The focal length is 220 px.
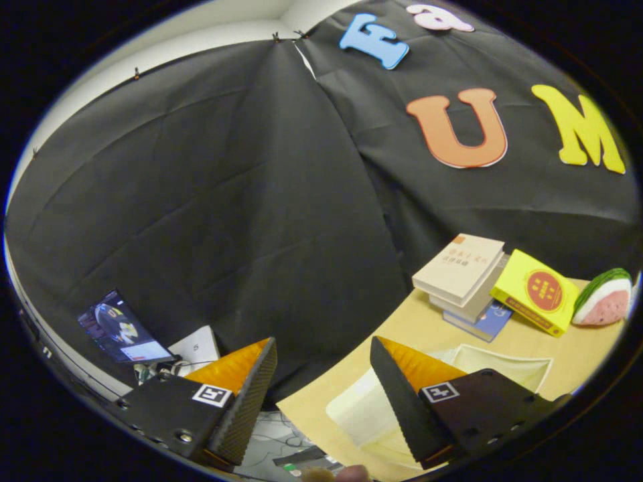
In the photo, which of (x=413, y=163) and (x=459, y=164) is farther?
(x=413, y=163)

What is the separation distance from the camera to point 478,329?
14.42 inches

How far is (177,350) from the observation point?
2.243ft

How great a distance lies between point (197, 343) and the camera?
70.5 cm

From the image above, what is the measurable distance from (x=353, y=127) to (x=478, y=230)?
0.711 metres

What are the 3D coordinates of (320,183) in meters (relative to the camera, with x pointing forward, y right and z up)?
(0.799, -0.005, 0.254)

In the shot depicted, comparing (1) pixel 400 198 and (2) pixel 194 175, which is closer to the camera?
(2) pixel 194 175

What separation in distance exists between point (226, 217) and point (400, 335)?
69.5 centimetres

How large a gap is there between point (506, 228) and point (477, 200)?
0.162 meters

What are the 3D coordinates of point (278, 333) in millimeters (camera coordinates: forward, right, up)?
(859, -193, -464)

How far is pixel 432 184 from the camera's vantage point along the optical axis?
0.717 m

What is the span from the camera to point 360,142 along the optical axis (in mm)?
847

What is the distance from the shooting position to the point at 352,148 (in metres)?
0.820

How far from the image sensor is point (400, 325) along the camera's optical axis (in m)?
0.548

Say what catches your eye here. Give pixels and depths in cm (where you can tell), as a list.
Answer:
- white card (197,348): 66.9 cm
- light wooden table (408,328): 52.7 cm
- lit screen (123,328)
- storage box (495,365)
- red round emblem (535,292)
- watermelon-slice toy (605,298)

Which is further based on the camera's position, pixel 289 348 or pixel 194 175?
pixel 289 348

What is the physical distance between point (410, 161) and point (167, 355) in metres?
1.237

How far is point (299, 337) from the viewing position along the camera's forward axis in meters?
0.910
